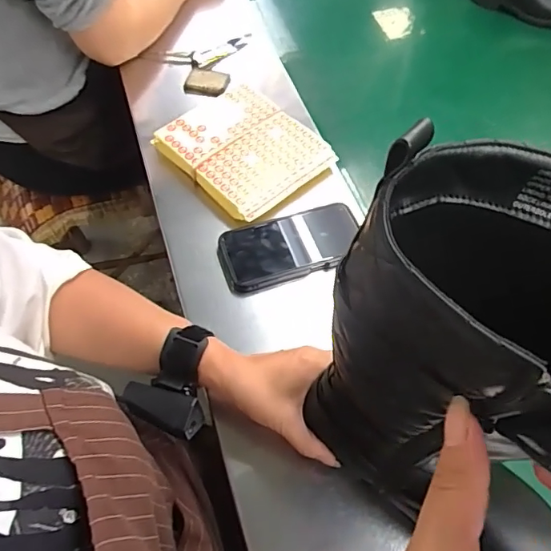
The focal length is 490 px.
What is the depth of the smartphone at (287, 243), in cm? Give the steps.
Opposite edges: (220, 264), (358, 228)
Physical span parallel to the image plane ≈ 16.8 cm
Apparent span = √((358 - 220)² + (264 - 228)²) = 143 px
Depth = focal length × physical span / apparent span = 490 × 16.8 / 143 = 57.6 cm
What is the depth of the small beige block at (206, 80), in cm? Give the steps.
Opposite edges: (185, 80), (228, 85)
Physical span parallel to the image plane ≈ 6.4 cm
Apparent span = √((228 - 185)² + (85 - 80)²) = 43 px
Depth = focal length × physical span / apparent span = 490 × 6.4 / 43 = 72.9 cm
